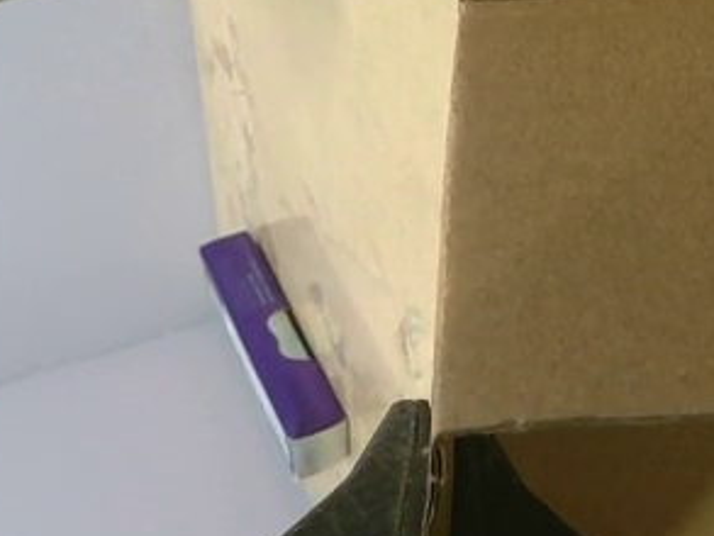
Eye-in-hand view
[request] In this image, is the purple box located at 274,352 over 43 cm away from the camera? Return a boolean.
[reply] True
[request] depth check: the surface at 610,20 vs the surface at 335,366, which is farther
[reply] surface at 335,366
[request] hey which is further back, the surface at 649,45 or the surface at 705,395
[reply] surface at 649,45
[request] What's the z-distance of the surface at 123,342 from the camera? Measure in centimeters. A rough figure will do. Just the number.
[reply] 100
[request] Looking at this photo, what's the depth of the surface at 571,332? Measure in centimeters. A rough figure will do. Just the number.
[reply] 9
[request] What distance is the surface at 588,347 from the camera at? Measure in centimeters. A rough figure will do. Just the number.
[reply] 9
